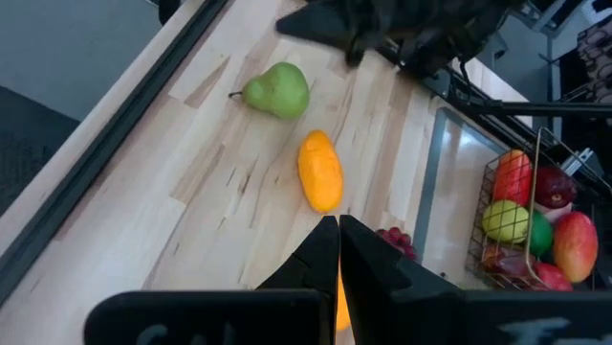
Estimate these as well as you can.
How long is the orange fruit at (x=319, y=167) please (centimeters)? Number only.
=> 10.6
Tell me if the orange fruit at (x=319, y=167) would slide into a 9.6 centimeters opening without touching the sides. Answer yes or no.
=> Yes
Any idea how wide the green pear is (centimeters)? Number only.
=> 8.0
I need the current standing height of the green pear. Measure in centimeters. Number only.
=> 6.2
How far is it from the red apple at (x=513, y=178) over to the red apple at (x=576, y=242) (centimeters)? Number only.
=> 14.2
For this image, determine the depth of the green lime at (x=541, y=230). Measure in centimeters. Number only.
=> 52.9
